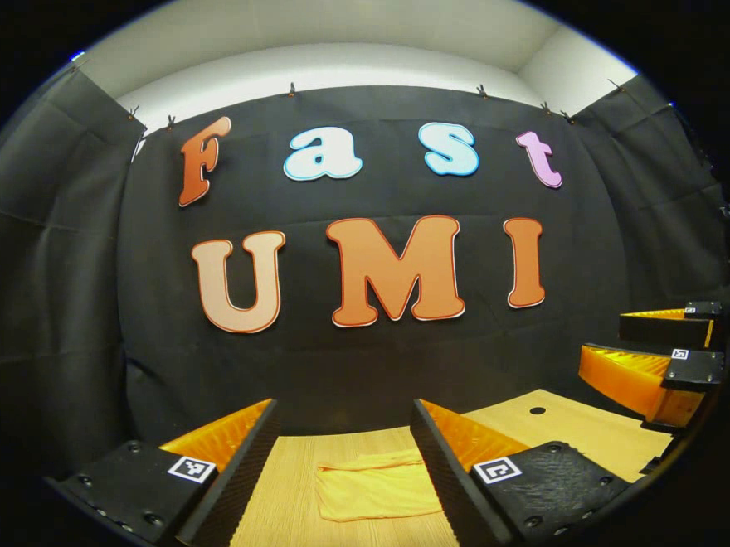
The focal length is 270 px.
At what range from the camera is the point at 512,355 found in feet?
2.37

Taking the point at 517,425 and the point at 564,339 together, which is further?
the point at 564,339

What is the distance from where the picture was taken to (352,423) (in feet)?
2.10

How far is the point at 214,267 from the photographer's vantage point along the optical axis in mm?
612

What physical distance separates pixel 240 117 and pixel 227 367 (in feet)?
2.85

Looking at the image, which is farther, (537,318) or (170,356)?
(537,318)

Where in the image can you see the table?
(586,437)

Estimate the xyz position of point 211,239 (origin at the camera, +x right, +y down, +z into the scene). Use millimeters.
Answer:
(-412, -110, 626)

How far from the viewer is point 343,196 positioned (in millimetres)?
652

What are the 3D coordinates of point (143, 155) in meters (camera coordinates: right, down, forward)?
(-0.803, -0.528, 0.625)

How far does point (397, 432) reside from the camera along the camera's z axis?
2.231 ft

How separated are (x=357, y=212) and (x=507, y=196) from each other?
494mm

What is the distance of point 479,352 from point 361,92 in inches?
38.78

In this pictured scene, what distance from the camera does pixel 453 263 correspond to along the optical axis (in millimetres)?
688

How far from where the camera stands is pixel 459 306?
27.07 inches

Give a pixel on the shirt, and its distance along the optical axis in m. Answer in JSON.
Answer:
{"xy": [378, 486], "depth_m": 0.452}

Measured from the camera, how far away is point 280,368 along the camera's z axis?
0.61 meters

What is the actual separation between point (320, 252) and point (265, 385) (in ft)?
1.39

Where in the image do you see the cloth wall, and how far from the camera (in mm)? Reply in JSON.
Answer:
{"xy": [346, 359], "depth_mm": 639}
